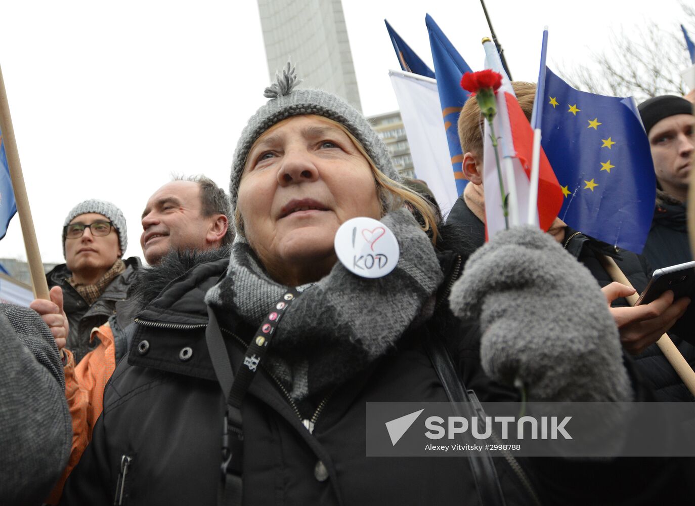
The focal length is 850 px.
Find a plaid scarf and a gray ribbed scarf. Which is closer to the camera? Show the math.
Plaid scarf: pixel (99, 284), depth ≈ 240.9 cm
Gray ribbed scarf: pixel (334, 309), depth ≈ 120.4 cm
Compare the depths: 120.4 < 240.9
Closer: gray ribbed scarf
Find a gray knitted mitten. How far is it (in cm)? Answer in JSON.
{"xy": [541, 320], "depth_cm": 94.5}
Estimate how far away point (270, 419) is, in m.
1.19
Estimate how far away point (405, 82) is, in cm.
263.1
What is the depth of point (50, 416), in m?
1.16
